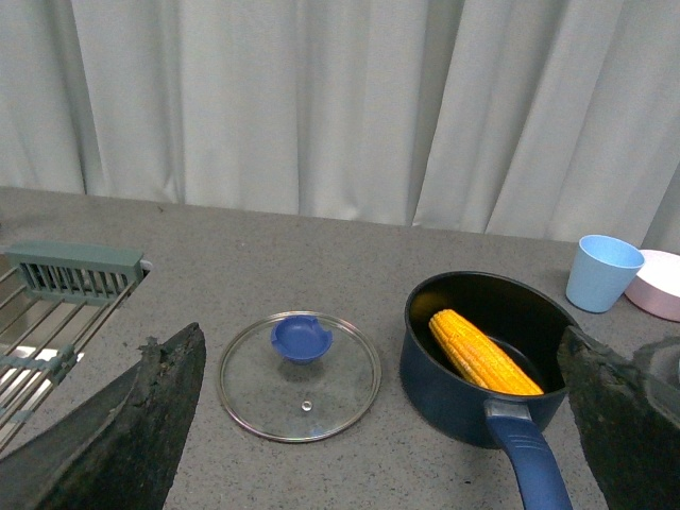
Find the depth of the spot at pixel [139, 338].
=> 48.0 centimetres.
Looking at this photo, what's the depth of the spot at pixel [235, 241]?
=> Close to 65.9 centimetres.
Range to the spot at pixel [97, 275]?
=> It's roughly 61.7 centimetres from the lens.
